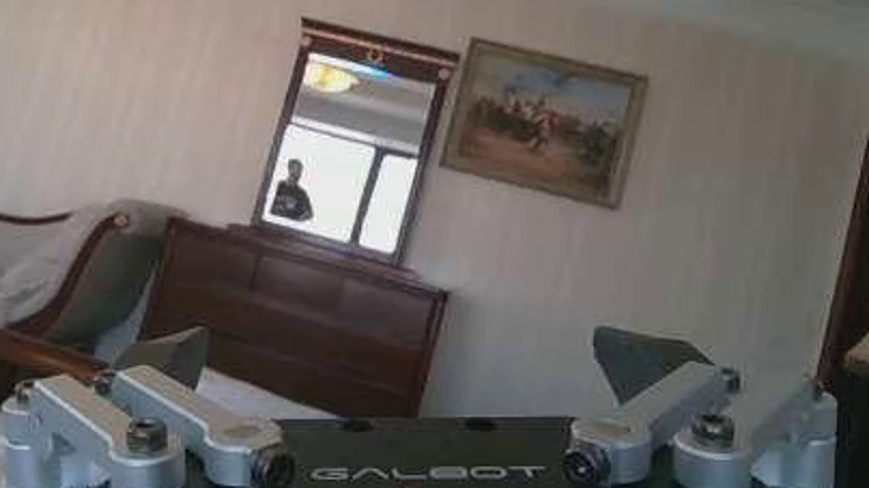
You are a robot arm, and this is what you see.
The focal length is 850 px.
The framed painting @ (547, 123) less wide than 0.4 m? no
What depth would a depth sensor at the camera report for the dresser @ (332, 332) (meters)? 3.3
